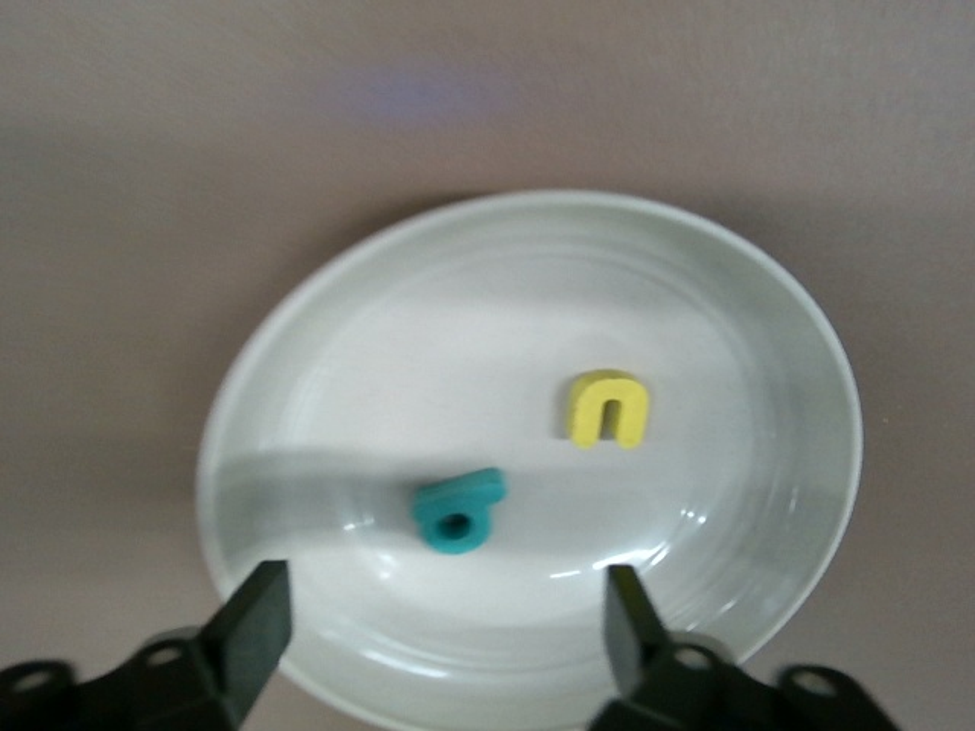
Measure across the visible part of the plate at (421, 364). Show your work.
Actual span ≈ 19.0 cm
Opposite edges: (218, 584), (834, 334)
Apparent span = √((834 - 218)² + (584 - 334)²) = 665 px
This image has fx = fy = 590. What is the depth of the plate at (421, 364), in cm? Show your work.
Distance from the camera = focal length · actual span / apparent span = 590 · 19.0 / 665 = 16.9 cm
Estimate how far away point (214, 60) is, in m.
0.145
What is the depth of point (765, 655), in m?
0.248
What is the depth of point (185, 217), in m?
0.159
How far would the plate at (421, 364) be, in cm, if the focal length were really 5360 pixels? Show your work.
Distance from the camera = focal length · actual span / apparent span = 5360 · 19.0 / 665 = 153.1 cm
